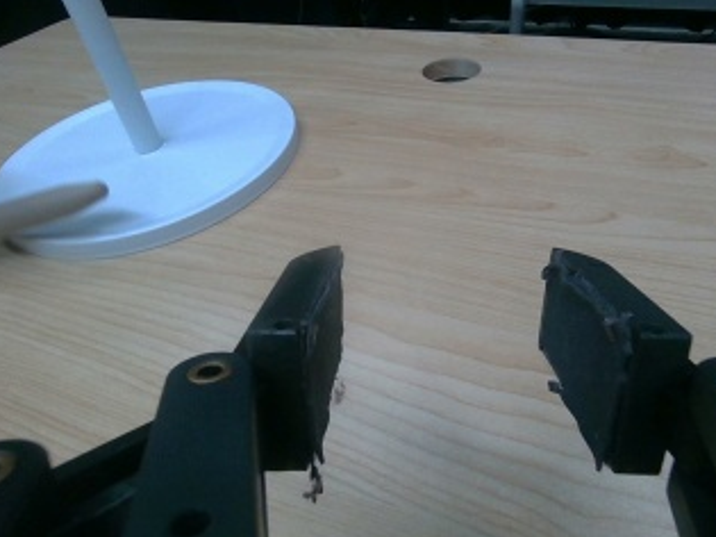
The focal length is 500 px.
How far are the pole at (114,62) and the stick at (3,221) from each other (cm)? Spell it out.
Twelve centimetres
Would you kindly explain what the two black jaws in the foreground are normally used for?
They are normally used for gripping and holding objects.
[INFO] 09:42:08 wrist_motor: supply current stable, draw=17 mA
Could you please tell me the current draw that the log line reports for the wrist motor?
17 mA
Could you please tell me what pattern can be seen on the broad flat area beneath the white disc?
Light wood grain
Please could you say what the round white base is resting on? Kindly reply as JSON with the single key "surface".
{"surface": "tabletop"}
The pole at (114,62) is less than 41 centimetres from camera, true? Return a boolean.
True
